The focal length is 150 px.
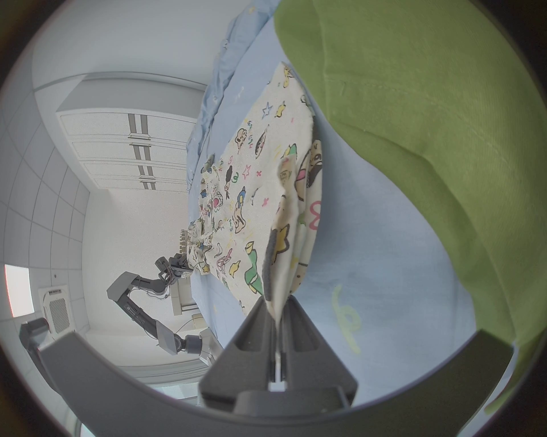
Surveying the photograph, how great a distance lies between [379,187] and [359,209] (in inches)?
0.76

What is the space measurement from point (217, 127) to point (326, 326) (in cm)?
59.8

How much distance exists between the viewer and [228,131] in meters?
0.33

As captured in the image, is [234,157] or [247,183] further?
[234,157]

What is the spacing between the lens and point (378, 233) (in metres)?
0.08

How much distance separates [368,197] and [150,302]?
3.81 meters

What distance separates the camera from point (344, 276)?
0.10 m

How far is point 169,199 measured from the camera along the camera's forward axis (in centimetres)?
224.4

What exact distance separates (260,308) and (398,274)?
80mm

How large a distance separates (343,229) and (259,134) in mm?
174

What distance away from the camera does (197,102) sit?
1.09m

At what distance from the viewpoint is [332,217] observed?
0.11m

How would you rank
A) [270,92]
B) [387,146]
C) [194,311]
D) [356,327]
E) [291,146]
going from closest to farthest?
1. [387,146]
2. [356,327]
3. [291,146]
4. [270,92]
5. [194,311]

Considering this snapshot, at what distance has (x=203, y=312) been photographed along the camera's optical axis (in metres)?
0.60

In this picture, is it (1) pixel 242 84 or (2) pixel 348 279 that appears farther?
(1) pixel 242 84

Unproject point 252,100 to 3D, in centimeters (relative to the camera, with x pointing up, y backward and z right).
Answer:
(22.6, -23.5, -3.9)

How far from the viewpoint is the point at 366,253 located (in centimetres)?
8.3

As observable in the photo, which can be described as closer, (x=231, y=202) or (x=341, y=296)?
(x=341, y=296)

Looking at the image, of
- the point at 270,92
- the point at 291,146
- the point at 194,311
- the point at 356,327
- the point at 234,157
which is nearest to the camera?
the point at 356,327

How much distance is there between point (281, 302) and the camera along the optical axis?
0.07 meters

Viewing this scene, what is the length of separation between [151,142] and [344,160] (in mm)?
1815

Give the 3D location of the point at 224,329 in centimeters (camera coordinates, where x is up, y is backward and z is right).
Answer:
(-30.2, -33.1, -13.1)

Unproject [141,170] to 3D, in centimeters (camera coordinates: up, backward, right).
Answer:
(63.3, -146.3, -170.8)
